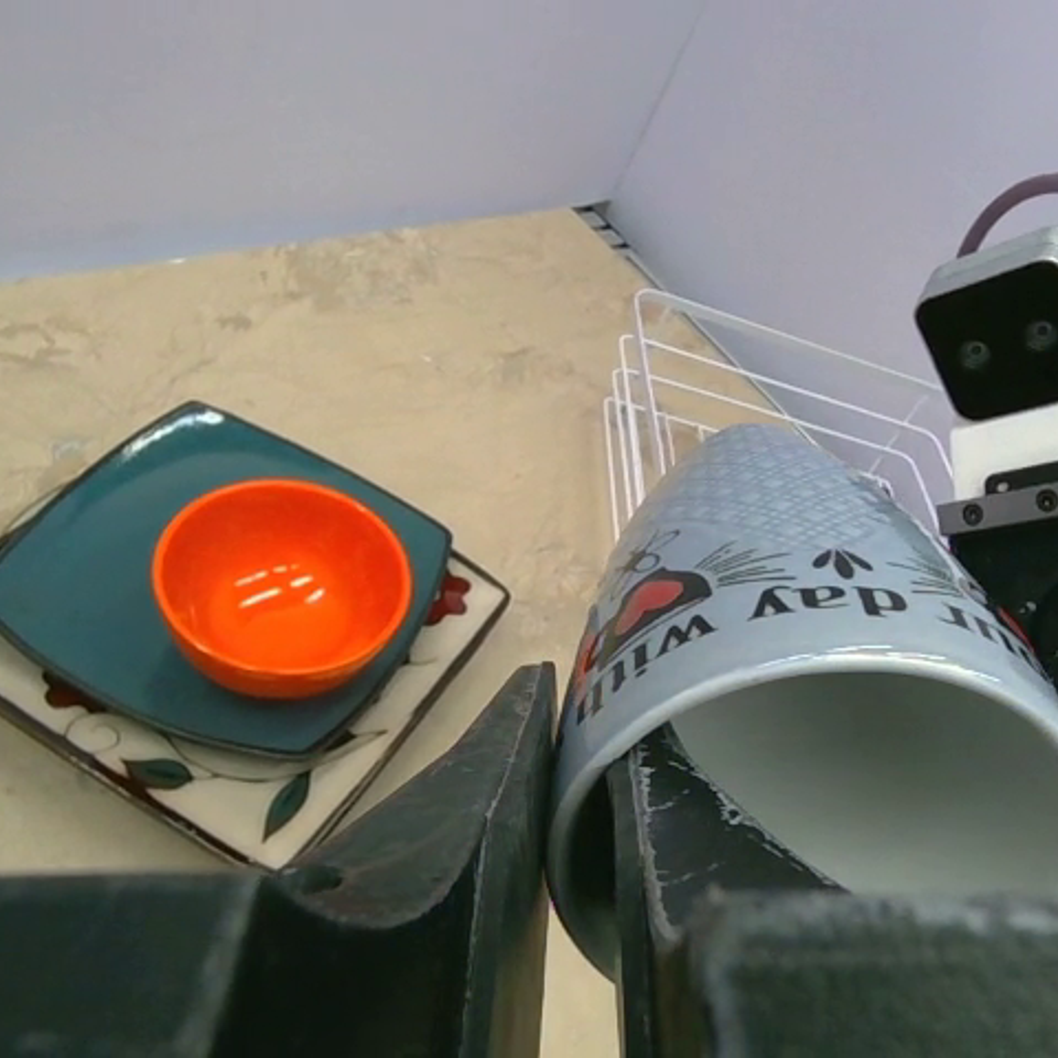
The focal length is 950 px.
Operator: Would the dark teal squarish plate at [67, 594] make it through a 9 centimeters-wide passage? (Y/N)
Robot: N.
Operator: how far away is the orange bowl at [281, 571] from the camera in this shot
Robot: About 46.2 centimeters.
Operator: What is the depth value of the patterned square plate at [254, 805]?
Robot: About 42.4 centimeters.
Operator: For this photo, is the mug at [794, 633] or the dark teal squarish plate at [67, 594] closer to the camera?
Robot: The mug.
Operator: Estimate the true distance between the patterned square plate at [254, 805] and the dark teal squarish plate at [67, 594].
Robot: About 13.2 centimeters.
